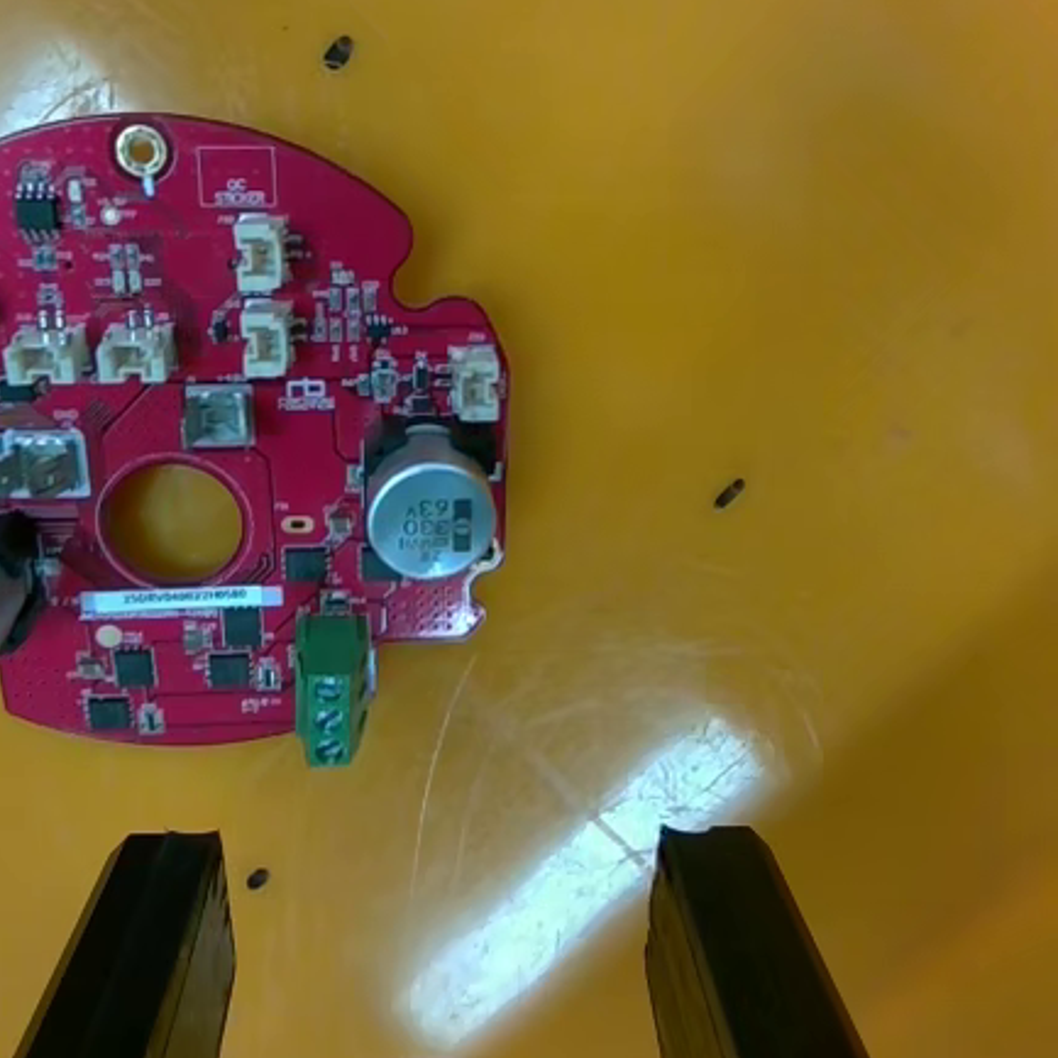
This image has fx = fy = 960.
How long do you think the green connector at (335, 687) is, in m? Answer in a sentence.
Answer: The estimate for the length of the green connector at (335, 687) is 0.020m.
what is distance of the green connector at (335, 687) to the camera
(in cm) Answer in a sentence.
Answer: The camera sees the green connector at (335, 687) at a depth of 12.6cm.
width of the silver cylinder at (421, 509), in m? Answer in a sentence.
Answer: From the image, the width of the silver cylinder at (421, 509) is estimated at 0.016m.
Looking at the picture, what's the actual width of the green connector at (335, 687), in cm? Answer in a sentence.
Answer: The green connector at (335, 687) is roughly 1.0cm across.
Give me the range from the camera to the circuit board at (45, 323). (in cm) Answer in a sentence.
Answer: The circuit board at (45, 323) appears at a camera distance of 12.1cm.
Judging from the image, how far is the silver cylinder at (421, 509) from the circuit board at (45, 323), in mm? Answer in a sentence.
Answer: Between the silver cylinder at (421, 509) and the circuit board at (45, 323), the distance is 53mm.
